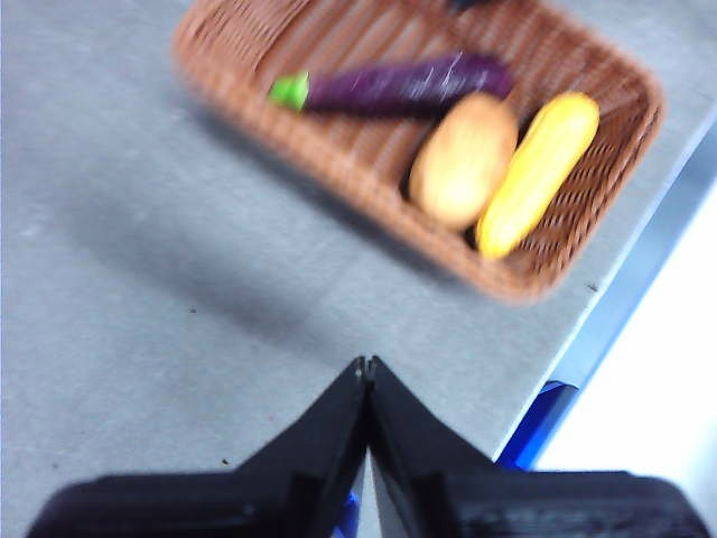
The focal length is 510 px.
camera-to-spot at <309, 390> distance (metres) ... 0.391
nearer the camera, the spot at <14, 330> or the spot at <458, 248> ... spot at <458, 248>
the spot at <453, 211> distance to camera (metres) ... 0.366
the spot at <453, 211> distance from the spot at <309, 390> (metres) ... 0.174
